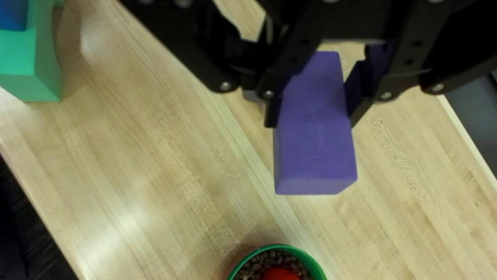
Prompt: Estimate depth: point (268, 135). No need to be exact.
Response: 335 millimeters

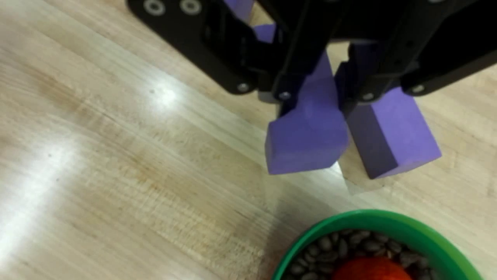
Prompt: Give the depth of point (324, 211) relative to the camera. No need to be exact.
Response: 229 millimeters

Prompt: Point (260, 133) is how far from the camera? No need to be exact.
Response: 245 millimeters

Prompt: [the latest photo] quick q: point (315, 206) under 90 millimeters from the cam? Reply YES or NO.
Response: NO

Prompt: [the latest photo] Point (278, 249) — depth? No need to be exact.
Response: 217 millimeters

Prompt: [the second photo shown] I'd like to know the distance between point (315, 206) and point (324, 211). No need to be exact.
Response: 8 millimeters

